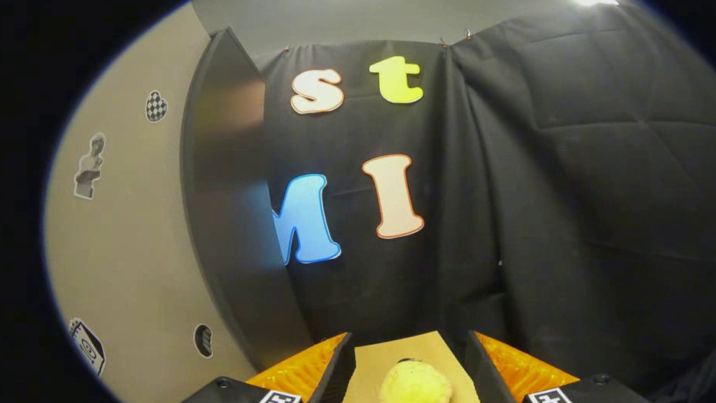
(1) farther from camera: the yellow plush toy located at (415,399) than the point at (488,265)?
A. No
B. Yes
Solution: A.
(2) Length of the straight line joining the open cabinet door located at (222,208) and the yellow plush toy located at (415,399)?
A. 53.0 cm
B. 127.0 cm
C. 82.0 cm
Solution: A.
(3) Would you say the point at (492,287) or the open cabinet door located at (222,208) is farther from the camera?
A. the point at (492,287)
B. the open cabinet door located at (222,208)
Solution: A.
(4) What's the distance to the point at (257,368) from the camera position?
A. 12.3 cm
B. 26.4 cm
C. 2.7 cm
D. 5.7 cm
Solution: B.
